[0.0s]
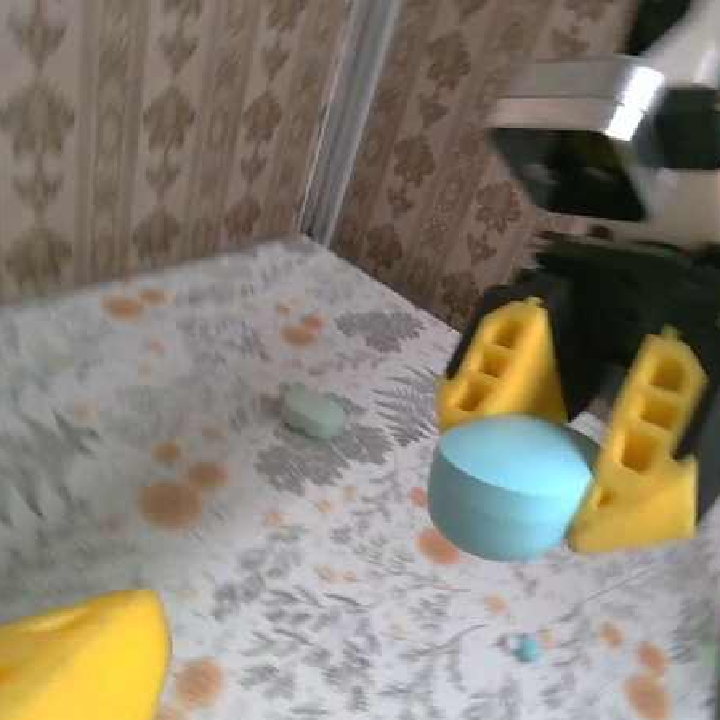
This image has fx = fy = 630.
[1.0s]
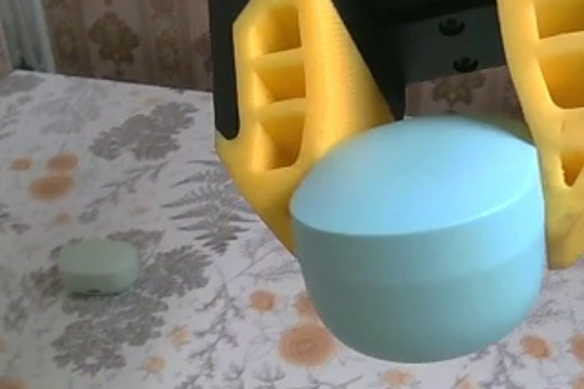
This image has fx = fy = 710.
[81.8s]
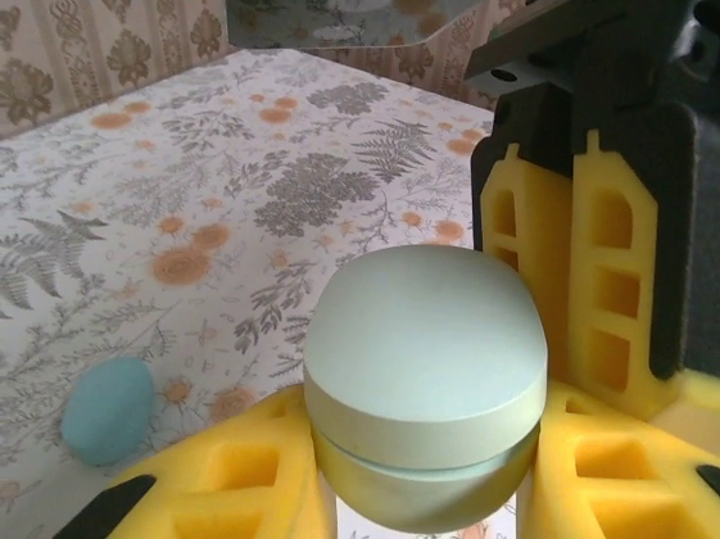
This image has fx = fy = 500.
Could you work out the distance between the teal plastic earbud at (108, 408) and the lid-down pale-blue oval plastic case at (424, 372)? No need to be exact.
Roughly 0.28 m

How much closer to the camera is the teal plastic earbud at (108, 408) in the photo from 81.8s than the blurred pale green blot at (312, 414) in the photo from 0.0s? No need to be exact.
0.30 m

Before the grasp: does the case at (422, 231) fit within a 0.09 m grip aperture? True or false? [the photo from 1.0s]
True

